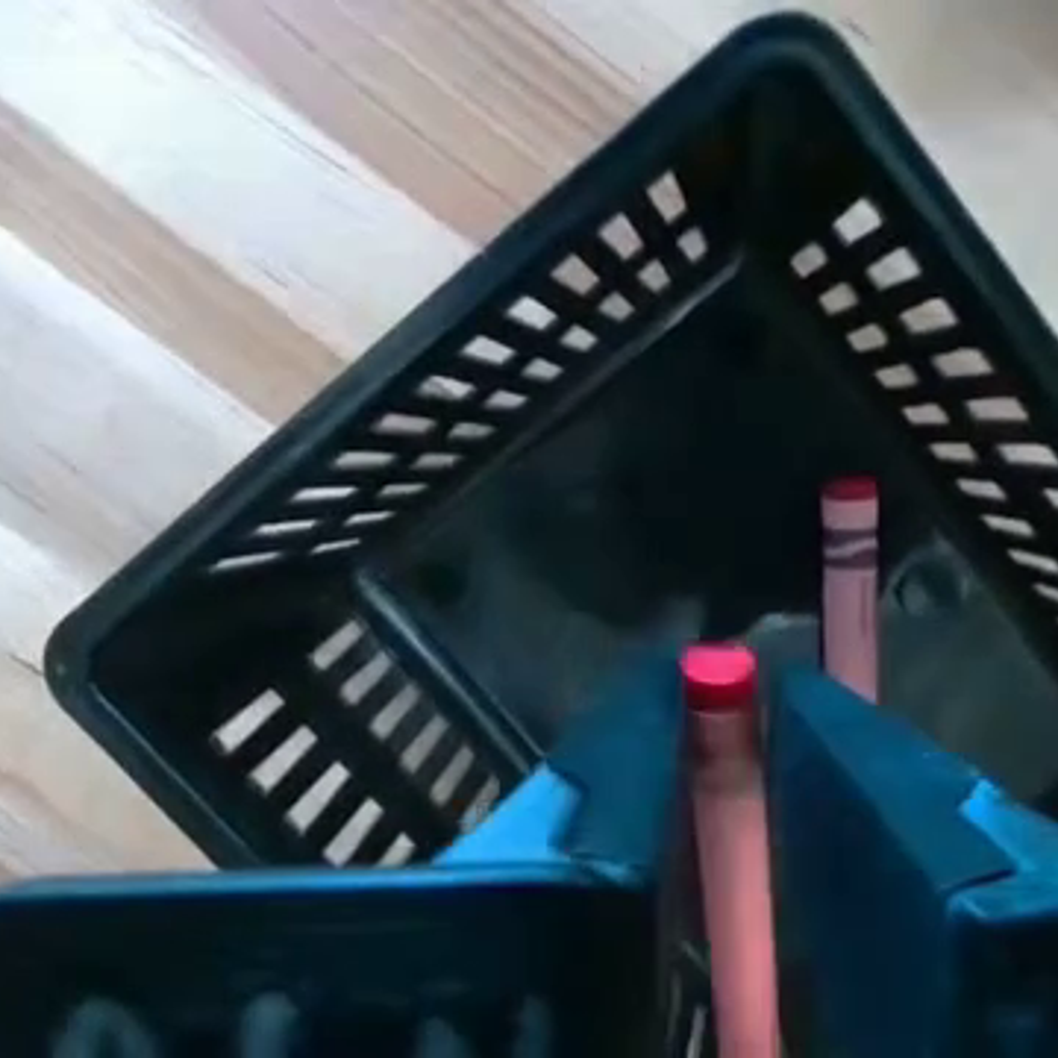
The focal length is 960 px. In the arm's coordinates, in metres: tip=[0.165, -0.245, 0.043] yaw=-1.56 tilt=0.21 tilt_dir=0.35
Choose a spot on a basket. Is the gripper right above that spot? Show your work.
Basket: pixel (742, 327)
Spot straight below the gripper: (739, 590)
Offset right in the image: about -0.001 m
Offset up in the image: about 0.043 m
Image right, in the arm's axes = (cos(yaw), sin(yaw)) = (cos(-1.56), sin(-1.56)) = (0.011, -1.000)
Image up, in the arm's axes = (-sin(yaw), cos(yaw)) = (1.000, 0.011)
Move = offset right * image right + offset up * image up = -0.001 * (0.011, -1.000) + 0.043 * (1.000, 0.011) = (0.043, 0.001) m
Target = tip + move = (0.165, -0.245) + (0.043, 0.001) = (0.208, -0.244) m
Distance to move = sqrt(0.043^2 + 0.001^2) = 0.043 m
Lined up (within 0.02 m)? 0.043 >= 0.02, so no
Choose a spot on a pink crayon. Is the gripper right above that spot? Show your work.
Pink crayon: pixel (859, 662)
Spot straight below the gripper: (739, 590)
Offset right in the image: about 0.020 m
Offset up in the image: about -0.011 m
Image right, in the arm's axes = (cos(yaw), sin(yaw)) = (cos(-1.56), sin(-1.56)) = (0.011, -1.000)
Image up, in the arm's axes = (-sin(yaw), cos(yaw)) = (1.000, 0.011)
Move = offset right * image right + offset up * image up = 0.020 * (0.011, -1.000) + (-0.011) * (1.000, 0.011) = (-0.011, -0.020) m
Target = tip + move = (0.165, -0.245) + (-0.011, -0.020) = (0.154, -0.265) m
Distance to move = sqrt((-0.011)^2 + (-0.020)^2) = 0.023 m
Lined up (within 0.02 m)? 0.023 >= 0.02, so no
